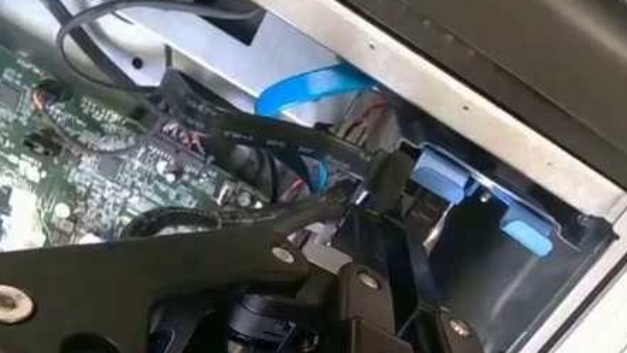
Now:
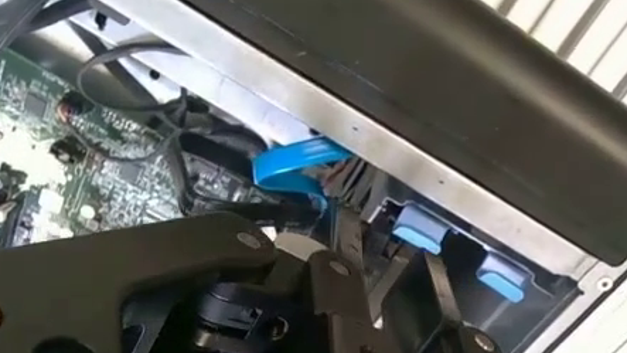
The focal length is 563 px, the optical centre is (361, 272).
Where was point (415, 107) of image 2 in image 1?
[439, 19]
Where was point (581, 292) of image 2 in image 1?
[615, 237]
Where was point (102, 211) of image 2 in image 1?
[78, 211]
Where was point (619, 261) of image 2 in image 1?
out of view
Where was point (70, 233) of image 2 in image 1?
[41, 235]
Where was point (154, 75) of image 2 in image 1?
[137, 64]
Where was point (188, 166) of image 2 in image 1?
[173, 159]
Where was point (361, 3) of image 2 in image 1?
out of view
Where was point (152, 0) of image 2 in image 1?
out of view
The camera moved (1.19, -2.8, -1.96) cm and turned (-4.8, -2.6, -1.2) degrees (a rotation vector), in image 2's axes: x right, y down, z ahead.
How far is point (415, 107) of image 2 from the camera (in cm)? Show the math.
Same point in image 1: (439, 19)
Lens distortion: small
Without the rotation = (439, 19) rotated by (4.8, 2.6, 1.2) degrees = (475, -40)
Shift in y = -40 - 107 = -147 px
Pixels from centre = -40 - 272 = -312 px
Depth = (focal length * move down - pixels from centre * move ahead) / shift = (563 * (-2.8) - (-312) * (-1.96)) / (-147) = (-1576.4 - 611.52) / (-147) = -2187.92 / (-147) = 14.9 cm
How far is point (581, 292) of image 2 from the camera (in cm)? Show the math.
Same point in image 1: (615, 237)
Lens distortion: small
Without the rotation = (615, 237) rotated by (4.8, 2.6, 1.2) degrees = (650, 194)
Shift in y = 194 - 292 = -98 px
Pixels from centre = 194 - 272 = -78 px
Depth = (focal length * move down - pixels from centre * move ahead) / shift = (563 * (-2.8) - (-78) * (-1.96)) / (-98) = (-1576.4 - 152.88) / (-98) = -1729.28 / (-98) = 17.6 cm
